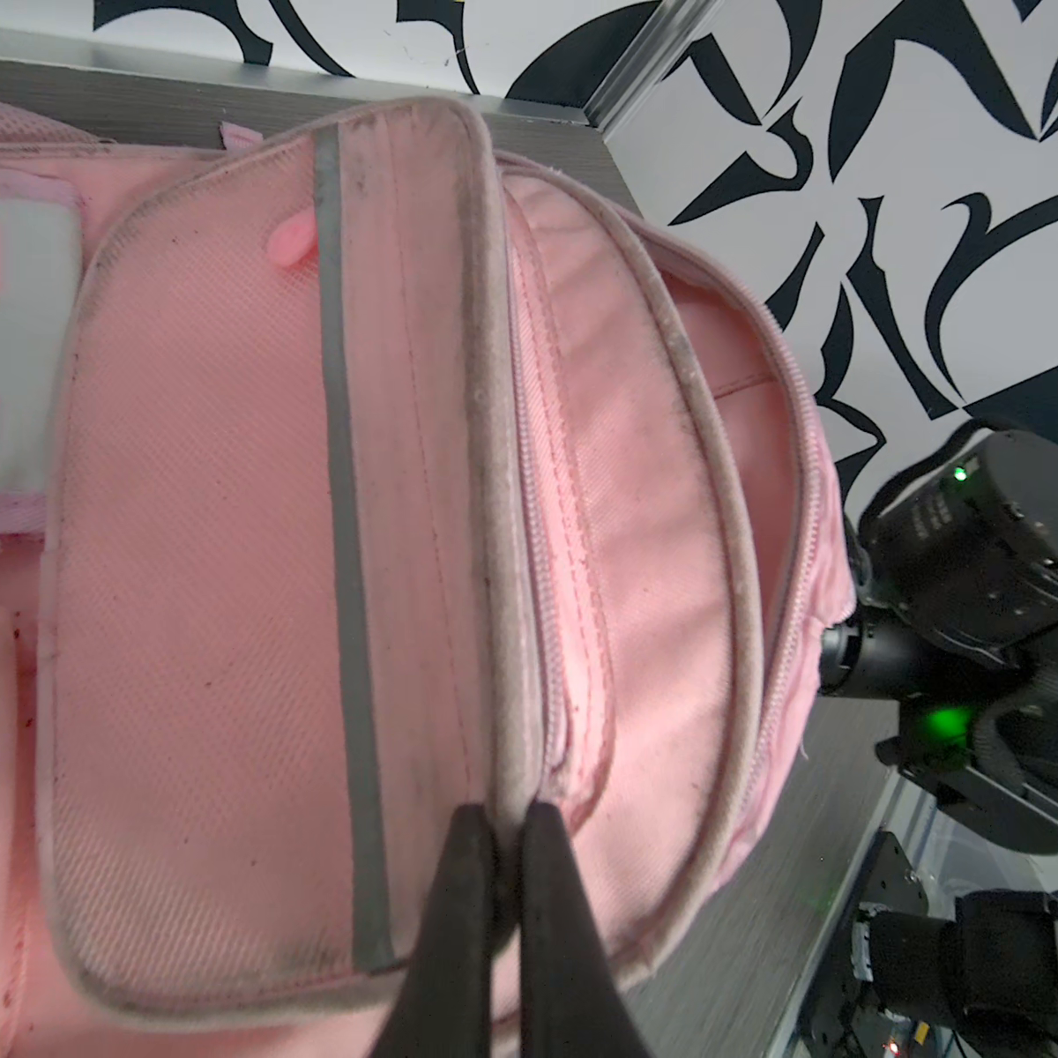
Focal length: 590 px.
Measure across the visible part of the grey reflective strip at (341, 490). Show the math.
Real size ~ 18.4 cm
Endpoints: (317, 130), (374, 970)
Size in pixels = sqrt((374 - 317)**2 + (970 - 130)**2) = 842 px
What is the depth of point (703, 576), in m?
0.119
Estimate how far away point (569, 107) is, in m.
0.694
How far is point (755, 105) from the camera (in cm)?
62.1
